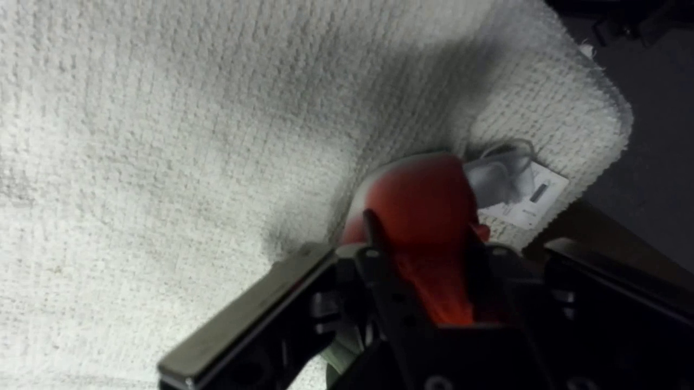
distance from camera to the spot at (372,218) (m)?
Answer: 0.155 m
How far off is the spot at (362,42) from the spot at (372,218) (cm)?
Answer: 6.8 cm
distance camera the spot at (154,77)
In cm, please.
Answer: 14.8 cm
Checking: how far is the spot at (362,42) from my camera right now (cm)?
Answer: 15.3 cm
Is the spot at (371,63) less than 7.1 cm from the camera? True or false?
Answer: False
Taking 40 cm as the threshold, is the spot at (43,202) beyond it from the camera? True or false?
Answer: False
